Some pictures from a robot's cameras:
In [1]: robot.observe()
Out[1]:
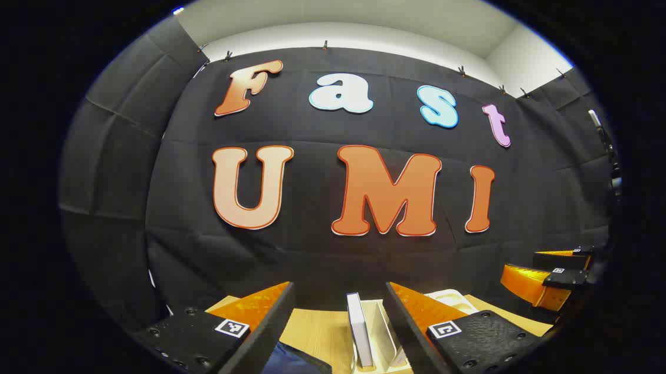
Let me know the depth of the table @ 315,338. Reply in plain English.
Looking through the camera, the table @ 315,338 is about 42.3 centimetres away.

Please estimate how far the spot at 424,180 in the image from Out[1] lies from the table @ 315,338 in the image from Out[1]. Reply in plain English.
Measured point to point, the spot at 424,180 in the image from Out[1] and the table @ 315,338 in the image from Out[1] are 73.0 centimetres apart.

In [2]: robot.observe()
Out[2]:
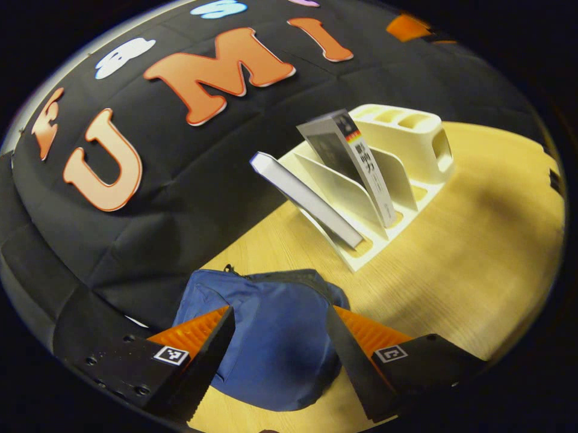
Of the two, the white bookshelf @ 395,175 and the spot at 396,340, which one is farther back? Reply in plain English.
Depth comparison of the white bookshelf @ 395,175 and the spot at 396,340: the farther is the white bookshelf @ 395,175.

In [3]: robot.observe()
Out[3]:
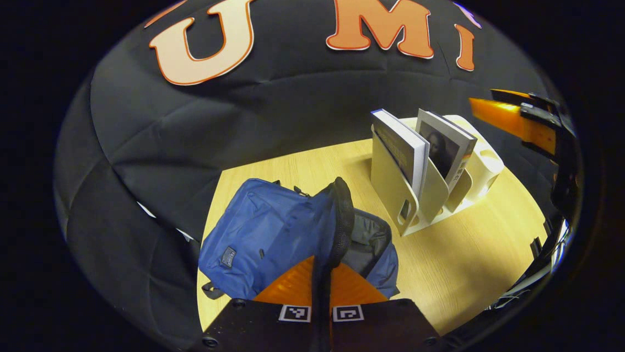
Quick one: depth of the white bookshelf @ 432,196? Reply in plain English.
Looking through the camera, the white bookshelf @ 432,196 is about 33.6 centimetres away.

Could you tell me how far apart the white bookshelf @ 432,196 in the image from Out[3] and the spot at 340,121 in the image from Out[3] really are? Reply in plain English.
From the white bookshelf @ 432,196 in the image from Out[3] to the spot at 340,121 in the image from Out[3] it is 39.5 centimetres.

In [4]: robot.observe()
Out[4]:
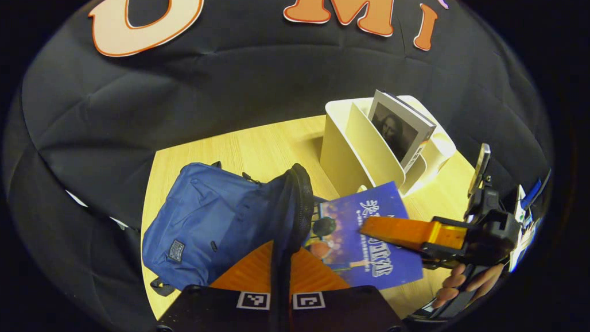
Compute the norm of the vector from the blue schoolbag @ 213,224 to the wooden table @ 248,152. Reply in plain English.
The segment joining the blue schoolbag @ 213,224 and the wooden table @ 248,152 has a length of 30.0 centimetres.

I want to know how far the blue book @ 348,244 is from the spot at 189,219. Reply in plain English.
The distance from the blue book @ 348,244 to the spot at 189,219 is 30.1 centimetres.

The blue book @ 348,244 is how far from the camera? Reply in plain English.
Looking through the camera, the blue book @ 348,244 is about 15.1 centimetres away.

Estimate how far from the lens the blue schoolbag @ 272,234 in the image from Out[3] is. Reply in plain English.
The estimated depth of the blue schoolbag @ 272,234 in the image from Out[3] from the camera is 34.3 centimetres.

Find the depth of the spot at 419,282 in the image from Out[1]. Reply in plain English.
The spot at 419,282 in the image from Out[1] sits 58.8 centimetres from the camera.

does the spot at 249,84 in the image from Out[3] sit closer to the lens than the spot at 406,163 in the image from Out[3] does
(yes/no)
No

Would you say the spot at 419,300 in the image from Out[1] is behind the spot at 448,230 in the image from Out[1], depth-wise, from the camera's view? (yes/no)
No

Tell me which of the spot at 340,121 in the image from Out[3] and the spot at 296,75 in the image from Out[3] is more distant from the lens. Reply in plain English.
Of the pair the spot at 340,121 in the image from Out[3] and the spot at 296,75 in the image from Out[3], the one farther out is the spot at 340,121 in the image from Out[3].

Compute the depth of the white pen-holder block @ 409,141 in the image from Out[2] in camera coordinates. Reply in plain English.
The camera is separated from the white pen-holder block @ 409,141 in the image from Out[2] by 31.1 centimetres.

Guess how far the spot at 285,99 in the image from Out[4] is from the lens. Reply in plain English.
The estimated depth of the spot at 285,99 in the image from Out[4] from the camera is 54.5 centimetres.

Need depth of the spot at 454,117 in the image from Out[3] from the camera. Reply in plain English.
From the lens, the spot at 454,117 in the image from Out[3] is about 42.8 centimetres away.

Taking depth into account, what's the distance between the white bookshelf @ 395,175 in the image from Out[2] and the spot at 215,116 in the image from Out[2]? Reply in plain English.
The white bookshelf @ 395,175 in the image from Out[2] and the spot at 215,116 in the image from Out[2] sit about 48.4 centimetres from each other.

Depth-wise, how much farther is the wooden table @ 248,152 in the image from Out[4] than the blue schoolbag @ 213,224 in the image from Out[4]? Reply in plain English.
The difference in camera distance, the wooden table @ 248,152 in the image from Out[4] minus the blue schoolbag @ 213,224 in the image from Out[4], is 24.3 centimetres.

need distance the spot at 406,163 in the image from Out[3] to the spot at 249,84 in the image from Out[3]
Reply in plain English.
Straight-line distance, the spot at 406,163 in the image from Out[3] to the spot at 249,84 in the image from Out[3]: 43.0 centimetres.

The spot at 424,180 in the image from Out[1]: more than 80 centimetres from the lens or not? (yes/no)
No

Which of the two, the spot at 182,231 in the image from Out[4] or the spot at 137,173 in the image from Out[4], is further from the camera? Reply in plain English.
Seen from the camera, of the spot at 182,231 in the image from Out[4] and the spot at 137,173 in the image from Out[4] the further one is the spot at 137,173 in the image from Out[4].

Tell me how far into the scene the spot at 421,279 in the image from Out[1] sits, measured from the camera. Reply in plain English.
The spot at 421,279 in the image from Out[1] appears at a camera distance of 58.7 centimetres.

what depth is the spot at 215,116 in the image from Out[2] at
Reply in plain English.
Seen from the camera, the spot at 215,116 in the image from Out[2] lies at a depth of 44.8 centimetres.

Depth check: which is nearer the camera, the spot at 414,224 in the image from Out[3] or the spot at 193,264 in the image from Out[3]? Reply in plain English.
From the camera's viewpoint, the closer of the spot at 414,224 in the image from Out[3] and the spot at 193,264 in the image from Out[3] is the spot at 414,224 in the image from Out[3].

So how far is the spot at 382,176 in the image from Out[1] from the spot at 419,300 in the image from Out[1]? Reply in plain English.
As the crow flies, the spot at 382,176 in the image from Out[1] to the spot at 419,300 in the image from Out[1] is 54.1 centimetres.

